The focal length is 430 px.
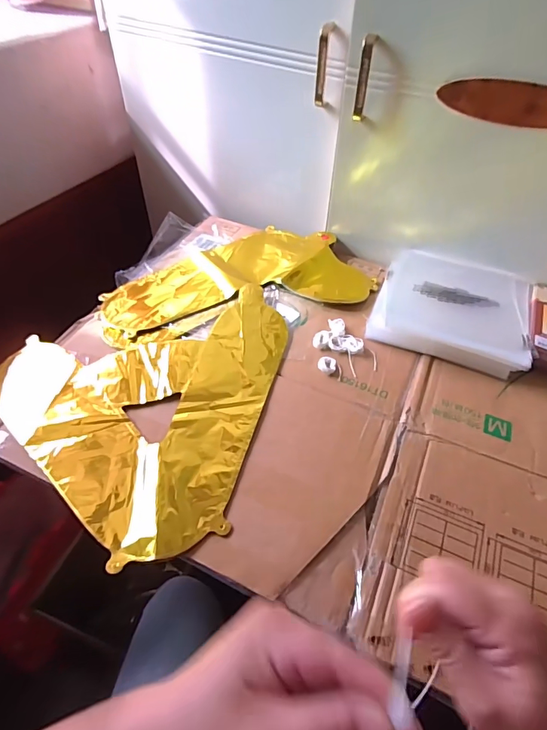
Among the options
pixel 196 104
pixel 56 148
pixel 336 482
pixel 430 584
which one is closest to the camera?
pixel 430 584

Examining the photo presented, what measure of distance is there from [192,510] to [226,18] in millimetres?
1431

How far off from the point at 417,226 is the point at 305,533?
537 millimetres

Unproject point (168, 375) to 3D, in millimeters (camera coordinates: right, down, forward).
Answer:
(-139, 14, 573)

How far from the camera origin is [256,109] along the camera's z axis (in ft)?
2.711

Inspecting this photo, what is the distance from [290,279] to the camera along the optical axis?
717mm

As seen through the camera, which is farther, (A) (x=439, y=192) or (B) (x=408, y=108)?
(A) (x=439, y=192)

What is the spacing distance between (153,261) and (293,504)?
50.5cm

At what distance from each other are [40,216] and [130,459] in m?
0.802

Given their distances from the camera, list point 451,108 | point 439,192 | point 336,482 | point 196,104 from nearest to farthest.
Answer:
point 336,482
point 451,108
point 439,192
point 196,104

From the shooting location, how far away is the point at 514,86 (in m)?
0.543

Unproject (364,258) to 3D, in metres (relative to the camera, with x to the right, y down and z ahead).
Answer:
(0.167, -0.195, 0.782)

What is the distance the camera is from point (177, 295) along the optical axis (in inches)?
27.27

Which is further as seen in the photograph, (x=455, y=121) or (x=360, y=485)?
(x=455, y=121)

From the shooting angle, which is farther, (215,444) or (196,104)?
(196,104)

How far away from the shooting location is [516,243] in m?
0.685

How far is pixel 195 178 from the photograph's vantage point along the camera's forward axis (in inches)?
35.84

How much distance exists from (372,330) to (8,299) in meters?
0.835

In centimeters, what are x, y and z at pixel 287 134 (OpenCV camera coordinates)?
(2.8, -46.6, 86.9)

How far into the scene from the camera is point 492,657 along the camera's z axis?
0.687 ft

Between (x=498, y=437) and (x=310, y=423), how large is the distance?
23.4cm

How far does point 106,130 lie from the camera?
104.5cm

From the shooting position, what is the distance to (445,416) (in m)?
0.549
